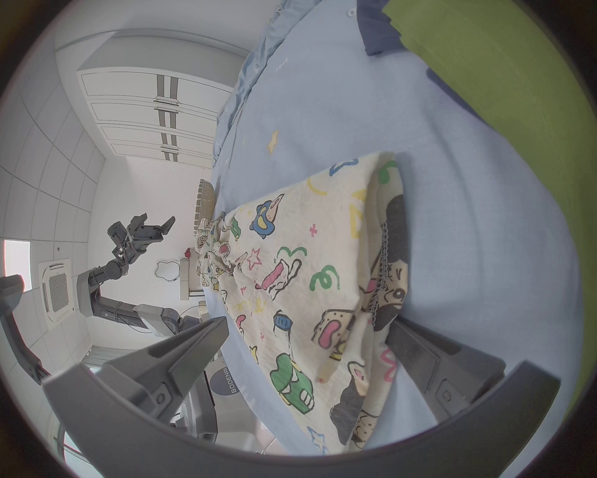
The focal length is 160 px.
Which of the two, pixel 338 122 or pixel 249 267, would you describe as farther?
pixel 249 267

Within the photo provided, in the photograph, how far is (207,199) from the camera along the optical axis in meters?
0.600

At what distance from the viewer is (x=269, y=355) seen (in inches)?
4.67

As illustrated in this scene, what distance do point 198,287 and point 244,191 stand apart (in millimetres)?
3372

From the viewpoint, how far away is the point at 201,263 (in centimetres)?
45.5

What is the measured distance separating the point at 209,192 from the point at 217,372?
633 mm

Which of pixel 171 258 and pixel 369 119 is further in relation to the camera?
pixel 171 258

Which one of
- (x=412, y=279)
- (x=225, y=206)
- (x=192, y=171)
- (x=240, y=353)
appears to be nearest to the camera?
(x=412, y=279)

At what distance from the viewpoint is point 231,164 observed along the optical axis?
443 mm

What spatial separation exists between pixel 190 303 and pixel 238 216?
369.4 centimetres

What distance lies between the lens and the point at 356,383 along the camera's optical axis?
0.070m

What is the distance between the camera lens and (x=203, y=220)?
46.4 cm

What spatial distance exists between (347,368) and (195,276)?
3.487 m

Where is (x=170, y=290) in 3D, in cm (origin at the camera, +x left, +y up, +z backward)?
(258.5, -103.8, -265.9)

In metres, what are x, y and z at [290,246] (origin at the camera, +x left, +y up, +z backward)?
(0.005, -0.005, -0.111)

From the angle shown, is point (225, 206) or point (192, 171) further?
point (192, 171)

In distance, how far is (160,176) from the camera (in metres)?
2.178

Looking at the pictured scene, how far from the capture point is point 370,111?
8.2cm

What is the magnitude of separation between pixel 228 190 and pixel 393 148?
0.439 metres

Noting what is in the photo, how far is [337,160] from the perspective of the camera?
0.342 ft

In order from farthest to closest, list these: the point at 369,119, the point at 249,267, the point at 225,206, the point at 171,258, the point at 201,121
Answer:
the point at 171,258 > the point at 201,121 > the point at 225,206 > the point at 249,267 > the point at 369,119

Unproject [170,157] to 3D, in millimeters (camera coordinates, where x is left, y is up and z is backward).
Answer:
(1772, 1138, -1718)

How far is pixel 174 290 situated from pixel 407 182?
383.1 centimetres
